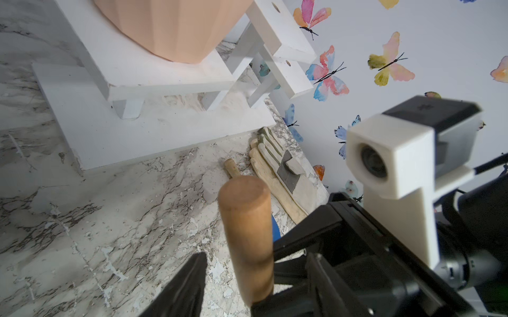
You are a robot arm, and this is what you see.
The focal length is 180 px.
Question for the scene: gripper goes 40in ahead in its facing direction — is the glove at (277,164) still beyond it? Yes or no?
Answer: no
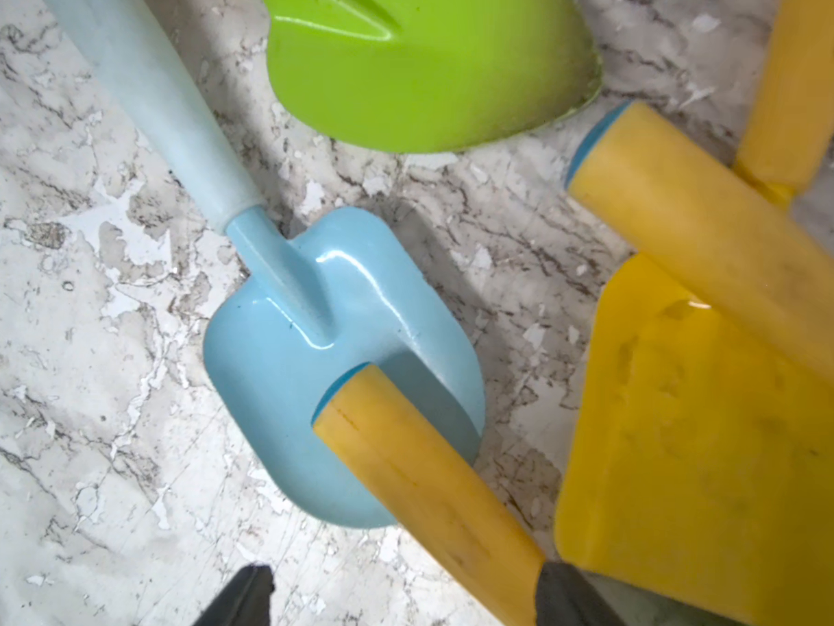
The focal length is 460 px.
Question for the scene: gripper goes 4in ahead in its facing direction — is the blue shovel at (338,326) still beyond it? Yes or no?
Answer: no
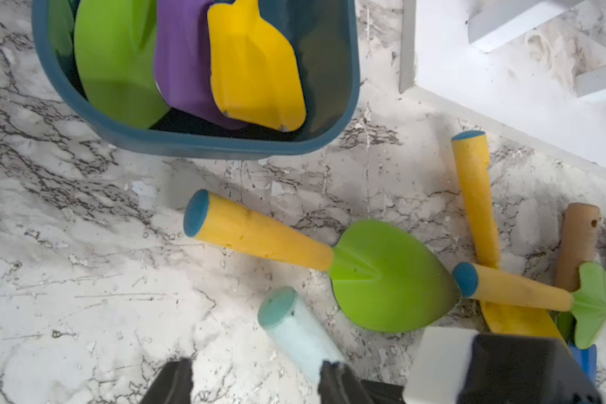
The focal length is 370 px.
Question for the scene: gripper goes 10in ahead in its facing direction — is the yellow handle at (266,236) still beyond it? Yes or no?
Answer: no
